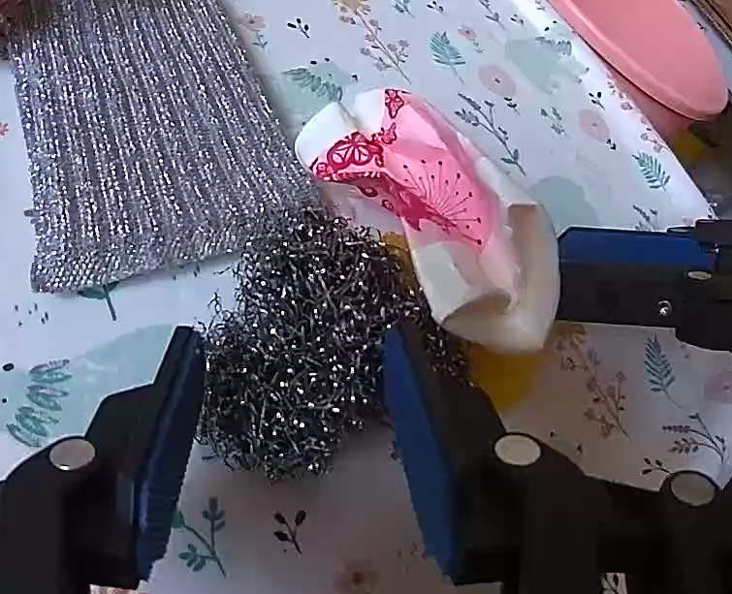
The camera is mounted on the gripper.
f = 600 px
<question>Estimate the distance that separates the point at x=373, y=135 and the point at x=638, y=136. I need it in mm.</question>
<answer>192</answer>
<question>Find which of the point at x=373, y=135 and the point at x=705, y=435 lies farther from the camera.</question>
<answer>point at x=705, y=435</answer>
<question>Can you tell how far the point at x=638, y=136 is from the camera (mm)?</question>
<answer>291</answer>
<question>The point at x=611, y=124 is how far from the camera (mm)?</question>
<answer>292</answer>
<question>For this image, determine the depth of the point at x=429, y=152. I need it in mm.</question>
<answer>166</answer>
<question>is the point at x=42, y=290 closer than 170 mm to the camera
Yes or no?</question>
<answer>Yes</answer>
